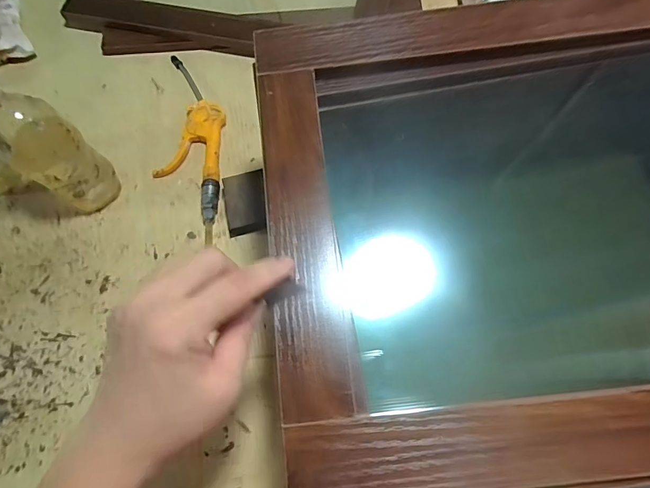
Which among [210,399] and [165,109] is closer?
[210,399]

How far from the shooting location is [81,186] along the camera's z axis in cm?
46.5

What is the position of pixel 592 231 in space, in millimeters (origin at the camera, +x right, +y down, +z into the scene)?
(330, -15, 508)

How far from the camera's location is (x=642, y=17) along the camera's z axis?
331mm

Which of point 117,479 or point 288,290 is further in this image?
point 288,290

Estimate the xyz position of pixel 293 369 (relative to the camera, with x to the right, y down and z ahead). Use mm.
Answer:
(-20, 78, 250)

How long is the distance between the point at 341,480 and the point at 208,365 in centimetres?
10.5

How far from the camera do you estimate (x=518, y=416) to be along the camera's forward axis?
0.24 metres

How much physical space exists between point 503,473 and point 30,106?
0.50m

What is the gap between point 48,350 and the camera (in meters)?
0.47

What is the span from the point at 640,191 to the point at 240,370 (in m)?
0.48

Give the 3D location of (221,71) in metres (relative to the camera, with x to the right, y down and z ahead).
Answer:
(-0.152, -0.251, 0.585)

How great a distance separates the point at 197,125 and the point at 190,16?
0.588ft

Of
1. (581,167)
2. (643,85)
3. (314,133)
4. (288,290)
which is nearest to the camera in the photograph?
(288,290)

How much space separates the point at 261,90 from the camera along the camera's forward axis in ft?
1.04

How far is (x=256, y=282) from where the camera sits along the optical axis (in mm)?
224

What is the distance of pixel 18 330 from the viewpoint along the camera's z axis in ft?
1.56

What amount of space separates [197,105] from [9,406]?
43.0cm

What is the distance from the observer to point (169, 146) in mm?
557

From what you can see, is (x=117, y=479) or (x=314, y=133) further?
(x=314, y=133)

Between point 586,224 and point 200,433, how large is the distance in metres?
0.51

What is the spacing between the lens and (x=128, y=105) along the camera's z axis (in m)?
0.57

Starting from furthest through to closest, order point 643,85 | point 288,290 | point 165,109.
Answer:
point 165,109, point 643,85, point 288,290
